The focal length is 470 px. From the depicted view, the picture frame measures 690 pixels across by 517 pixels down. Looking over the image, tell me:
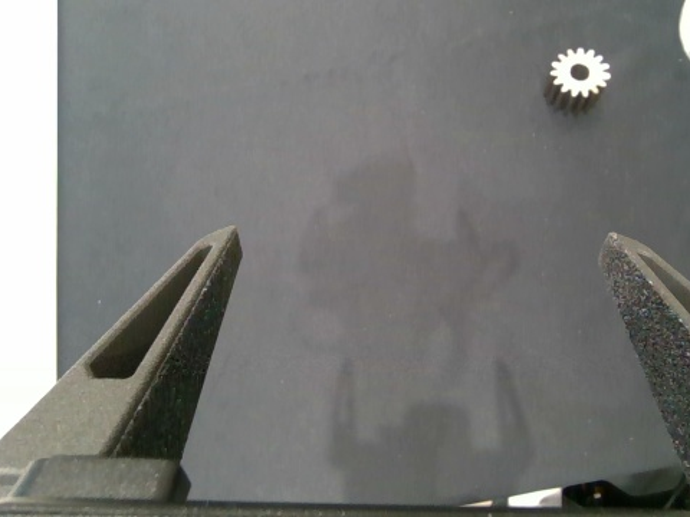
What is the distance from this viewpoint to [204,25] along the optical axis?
1.439 feet

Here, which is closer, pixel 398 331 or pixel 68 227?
pixel 398 331

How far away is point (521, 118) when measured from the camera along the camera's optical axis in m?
0.36

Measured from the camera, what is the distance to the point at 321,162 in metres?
0.39

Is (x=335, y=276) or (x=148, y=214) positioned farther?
(x=148, y=214)

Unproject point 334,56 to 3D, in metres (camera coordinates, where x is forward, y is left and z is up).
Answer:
(0.409, 0.009, 0.177)

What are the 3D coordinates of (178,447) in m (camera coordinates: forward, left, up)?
(0.088, 0.030, -0.035)

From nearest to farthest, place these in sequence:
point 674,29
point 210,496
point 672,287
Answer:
point 672,287 < point 210,496 < point 674,29

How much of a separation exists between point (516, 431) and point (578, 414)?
44mm

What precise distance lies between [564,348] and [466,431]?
0.09 m

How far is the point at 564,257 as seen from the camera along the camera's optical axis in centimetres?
33.3

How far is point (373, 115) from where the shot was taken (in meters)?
0.39

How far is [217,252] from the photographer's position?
0.366 feet

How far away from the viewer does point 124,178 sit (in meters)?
0.41

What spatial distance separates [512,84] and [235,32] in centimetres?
25.2

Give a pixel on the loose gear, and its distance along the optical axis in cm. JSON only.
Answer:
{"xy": [580, 75], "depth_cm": 34.5}

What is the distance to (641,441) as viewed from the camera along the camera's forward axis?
294 millimetres

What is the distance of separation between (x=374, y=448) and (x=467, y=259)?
0.15 meters
